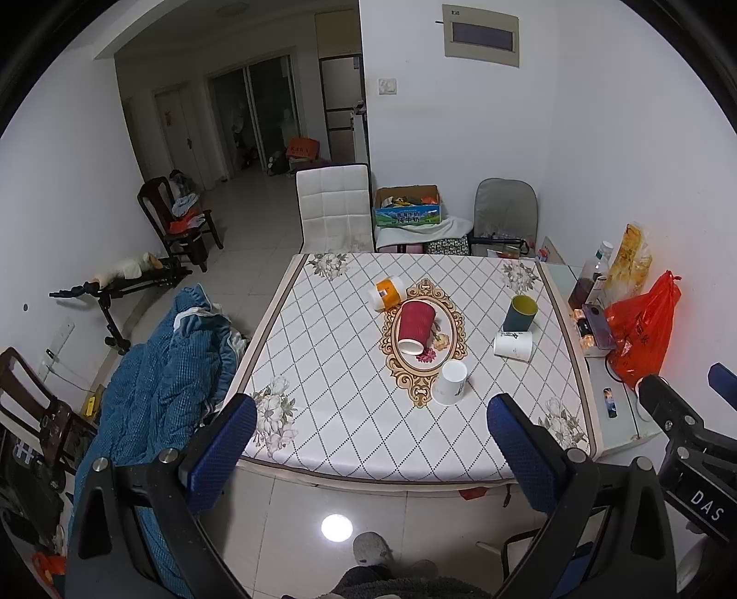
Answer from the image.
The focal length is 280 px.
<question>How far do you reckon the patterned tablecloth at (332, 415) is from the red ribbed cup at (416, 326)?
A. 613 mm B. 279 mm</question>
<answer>B</answer>
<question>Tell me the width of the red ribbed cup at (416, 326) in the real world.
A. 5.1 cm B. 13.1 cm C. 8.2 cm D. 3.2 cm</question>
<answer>C</answer>
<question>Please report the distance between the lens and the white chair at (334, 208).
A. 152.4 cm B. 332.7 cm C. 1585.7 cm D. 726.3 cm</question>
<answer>A</answer>
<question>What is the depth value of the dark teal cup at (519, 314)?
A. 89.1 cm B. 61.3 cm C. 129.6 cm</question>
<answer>B</answer>
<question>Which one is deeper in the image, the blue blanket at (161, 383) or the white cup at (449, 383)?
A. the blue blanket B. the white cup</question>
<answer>A</answer>
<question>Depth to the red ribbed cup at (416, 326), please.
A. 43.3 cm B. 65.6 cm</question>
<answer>B</answer>
